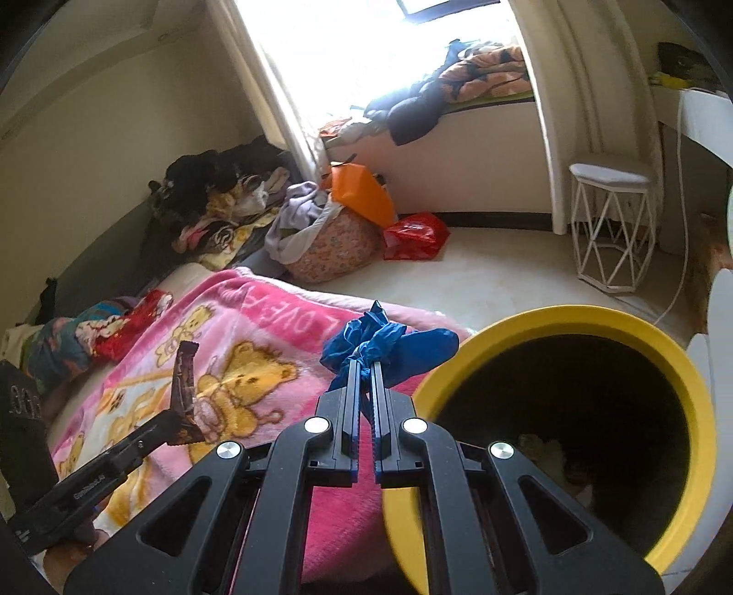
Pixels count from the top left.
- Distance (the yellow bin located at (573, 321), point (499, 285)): 35.8 inches.
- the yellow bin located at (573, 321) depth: 8.0 inches.
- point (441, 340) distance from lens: 5.2 inches.
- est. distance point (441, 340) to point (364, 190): 56.1 inches.
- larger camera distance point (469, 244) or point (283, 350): Point (469, 244).
